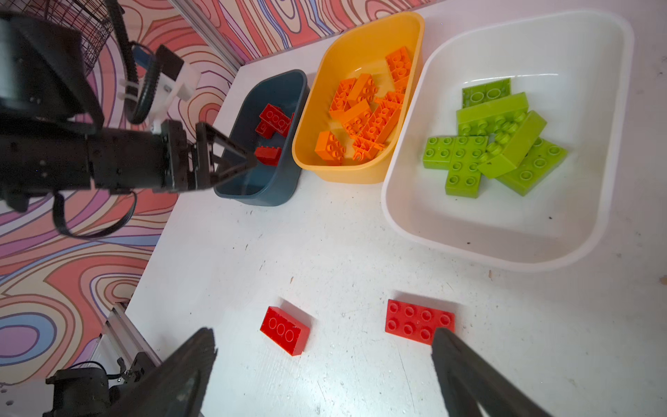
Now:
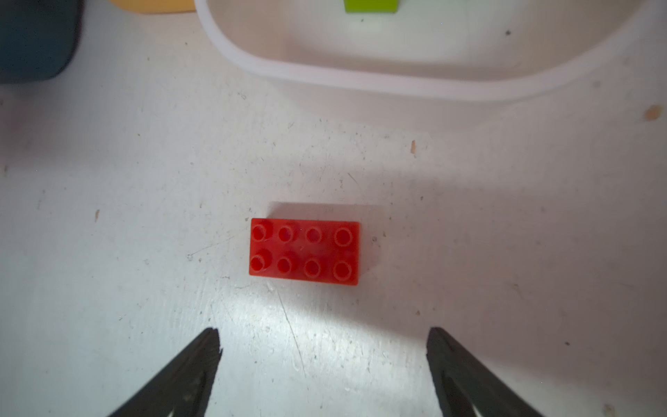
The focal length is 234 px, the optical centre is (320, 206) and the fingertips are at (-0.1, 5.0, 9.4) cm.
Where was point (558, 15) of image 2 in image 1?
[584, 212]
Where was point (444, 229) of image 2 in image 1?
[514, 330]
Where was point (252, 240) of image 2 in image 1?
[388, 311]
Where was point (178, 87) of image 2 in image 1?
[346, 218]
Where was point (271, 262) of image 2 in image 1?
[399, 327]
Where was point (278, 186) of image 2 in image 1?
[401, 282]
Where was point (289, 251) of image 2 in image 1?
[411, 322]
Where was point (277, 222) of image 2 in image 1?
[404, 304]
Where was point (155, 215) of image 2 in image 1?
[325, 286]
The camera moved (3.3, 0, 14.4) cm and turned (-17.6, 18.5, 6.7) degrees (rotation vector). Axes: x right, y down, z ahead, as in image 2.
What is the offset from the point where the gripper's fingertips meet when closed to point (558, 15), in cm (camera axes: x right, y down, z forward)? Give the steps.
Match in image 1: (584, 212)
Lens distortion: small, but non-square pixels can throw off triangulation
Estimated depth ~ 12.3 cm
Right of the camera ~ 12.5 cm
Down from the camera ~ -9.4 cm
Offset = (right, down, depth) - fingertips = (12.5, -9.4, 12.3) - (-0.1, 5.0, 9.4) = (12.6, -14.4, 2.9) cm
If I closed now, would that point be between the fingertips? no
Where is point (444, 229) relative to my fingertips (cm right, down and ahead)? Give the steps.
Match in image 1: (514, 330)
Lens distortion: small
Without the rotation = (514, 330) rotated by (17.6, -18.5, -6.7) degrees = (407, 222)
Parallax in x = 407 - 444 = -37 px
Pixels from centre = 407 - 320 = 87 px
Depth = (focal length * move right - pixels from centre * move ahead) / parallax = (234 * 3.3 - 87 * 14.4) / (-37) = (772.2 - 1252.8) / (-37) = -480.6 / (-37) = 13.0 cm
Right of the camera = (x - centre x) * depth / focal length = (444 - 320) * 13.0 / 234 = 6.9 cm
Down from the camera = (y - centre y) * depth / focal length = (229 - 206) * 13.0 / 234 = 1.3 cm
Offset = (right, down, depth) - fingertips = (6.9, 1.3, 13.0) - (-0.1, 5.0, 9.4) = (7.0, -3.7, 3.6) cm
If I closed now, would that point be between the fingertips? no
